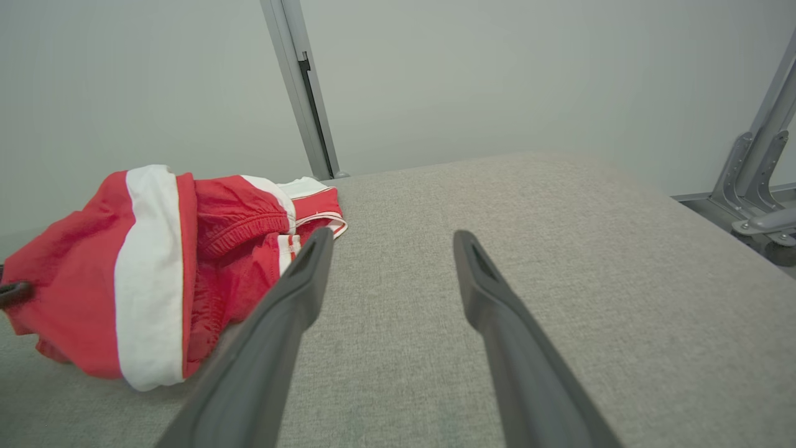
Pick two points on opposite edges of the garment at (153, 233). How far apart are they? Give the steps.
Physical size ~ 13.0 cm
Edges: (107, 177), (227, 324)
Size in pixels = sqrt((227 - 107)**2 + (324 - 177)**2) = 190 px
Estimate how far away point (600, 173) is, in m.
0.34
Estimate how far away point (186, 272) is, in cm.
17.6
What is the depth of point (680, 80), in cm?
59.8
